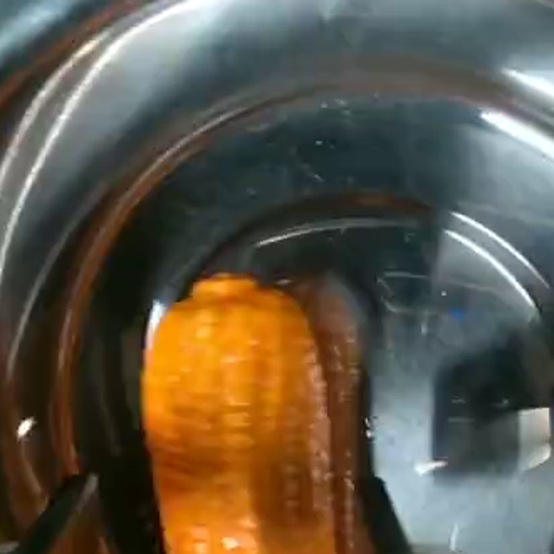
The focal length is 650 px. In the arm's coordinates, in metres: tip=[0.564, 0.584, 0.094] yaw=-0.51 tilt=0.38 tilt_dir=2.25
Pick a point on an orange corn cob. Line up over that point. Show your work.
Orange corn cob: pixel (235, 418)
Where the gripper would land: (226, 499)
Error right in the picture ~ 0.008 m
Error up in the picture ~ 0.022 m
Picture right, in the arm's axes = (cos(yaw), sin(yaw)) = (cos(-0.51), sin(-0.51)) = (0.873, -0.488)
Picture up, in the arm's axes = (-sin(yaw), cos(yaw)) = (0.488, 0.873)
Move = error right * picture right + error up * picture up = 0.008 * (0.873, -0.488) + 0.022 * (0.488, 0.873) = (0.018, 0.015) m
Target = tip + move = (0.564, 0.584) + (0.018, 0.015) = (0.582, 0.599) m
Length of the move = sqrt(0.018**2 + 0.015**2) = 0.023 m
Lined up already (within 0.02 m)? 0.023 >= 0.02, so no
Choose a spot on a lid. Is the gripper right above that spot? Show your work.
Lid: pixel (474, 99)
Where the gripper would land: (226, 499)
Error right in the picture ~ 0.056 m
Error up in the picture ~ 0.100 m
Picture right, in the arm's axes = (cos(yaw), sin(yaw)) = (cos(-0.51), sin(-0.51)) = (0.873, -0.488)
Picture up, in the arm's axes = (-sin(yaw), cos(yaw)) = (0.488, 0.873)
Move = error right * picture right + error up * picture up = 0.056 * (0.873, -0.488) + 0.100 * (0.488, 0.873) = (0.098, 0.060) m
Target = tip + move = (0.564, 0.584) + (0.098, 0.060) = (0.662, 0.644) m
Length of the move = sqrt(0.098**2 + 0.060**2) = 0.115 m
Lined up (within 0.02 m)? 0.115 >= 0.02, so no
